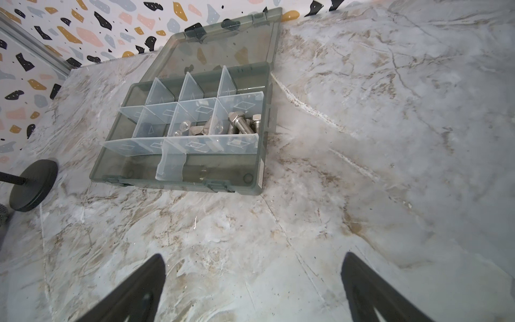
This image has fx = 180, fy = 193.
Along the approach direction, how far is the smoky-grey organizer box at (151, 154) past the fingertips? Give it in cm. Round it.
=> 25 cm
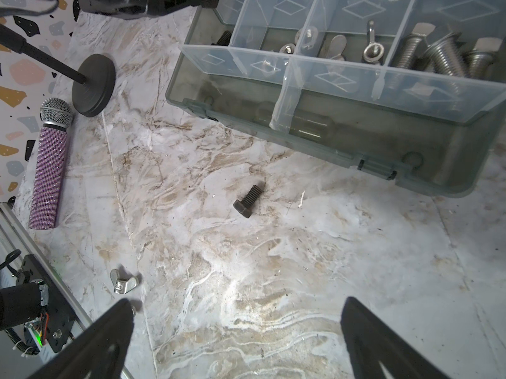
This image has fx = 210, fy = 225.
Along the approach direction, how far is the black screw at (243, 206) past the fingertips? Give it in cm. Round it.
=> 14 cm
